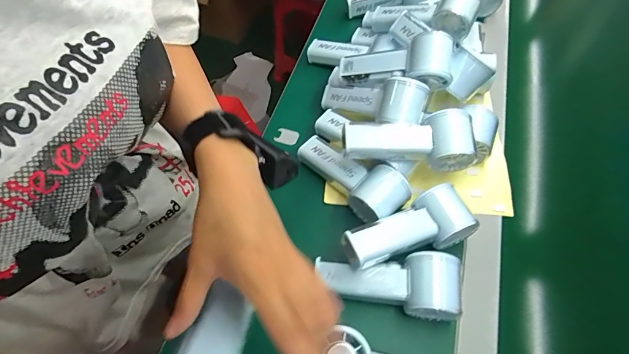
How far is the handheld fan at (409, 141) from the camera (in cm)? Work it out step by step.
Endpoints: (344, 154), (474, 134)
Actual size ~ 16.2 cm
Apparent size = sqrt((474 - 344)**2 + (154 - 134)**2) = 132 px
Focal length ~ 360 px
Distance from the camera = focal length * actual size / apparent size = 360 * 16.2 / 132 = 44.2 cm
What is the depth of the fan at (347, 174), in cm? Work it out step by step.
Endpoints: (313, 136), (393, 213)
Actual size ~ 14.3 cm
Apparent size = sqrt((393 - 313)**2 + (213 - 136)**2) = 111 px
Distance from the camera = focal length * actual size / apparent size = 360 * 14.3 / 111 = 46.4 cm
